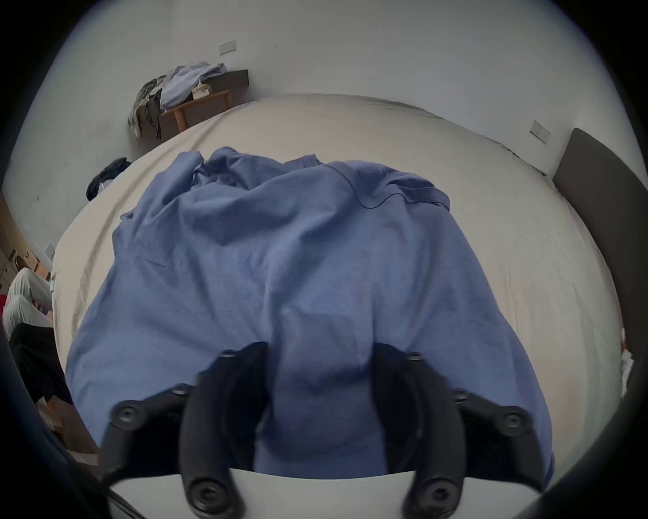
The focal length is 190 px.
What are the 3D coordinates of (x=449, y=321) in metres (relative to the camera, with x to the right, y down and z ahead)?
(0.102, 0.050, 0.131)

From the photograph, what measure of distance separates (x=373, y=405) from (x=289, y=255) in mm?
126

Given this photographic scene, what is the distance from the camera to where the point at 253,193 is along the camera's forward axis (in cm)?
15.3

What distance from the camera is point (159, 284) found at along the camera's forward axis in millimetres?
117

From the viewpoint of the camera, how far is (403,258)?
0.467 ft

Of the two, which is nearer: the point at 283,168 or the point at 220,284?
the point at 220,284

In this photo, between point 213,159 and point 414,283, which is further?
point 213,159

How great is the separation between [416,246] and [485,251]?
0.307 ft

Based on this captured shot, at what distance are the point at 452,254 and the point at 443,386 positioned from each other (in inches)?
3.99

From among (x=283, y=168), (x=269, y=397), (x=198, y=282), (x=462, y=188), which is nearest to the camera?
(x=269, y=397)

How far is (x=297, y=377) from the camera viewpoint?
0.357 feet

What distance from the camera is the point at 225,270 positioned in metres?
0.158

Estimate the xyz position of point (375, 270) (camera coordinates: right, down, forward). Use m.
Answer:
(0.042, 0.008, 0.155)

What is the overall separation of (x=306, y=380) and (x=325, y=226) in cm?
11.6

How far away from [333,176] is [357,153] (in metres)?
0.154

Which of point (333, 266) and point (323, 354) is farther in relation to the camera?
point (333, 266)

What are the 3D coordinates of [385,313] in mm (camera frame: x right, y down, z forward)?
(46, 39, 136)

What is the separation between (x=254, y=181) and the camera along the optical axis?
0.187m

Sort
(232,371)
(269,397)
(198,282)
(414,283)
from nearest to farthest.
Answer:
(232,371), (269,397), (414,283), (198,282)

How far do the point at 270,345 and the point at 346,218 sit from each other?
0.388 feet

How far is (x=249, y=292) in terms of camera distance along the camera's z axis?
146 mm

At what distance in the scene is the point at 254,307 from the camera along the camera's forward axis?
0.412ft

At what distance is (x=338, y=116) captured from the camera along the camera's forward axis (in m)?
0.453
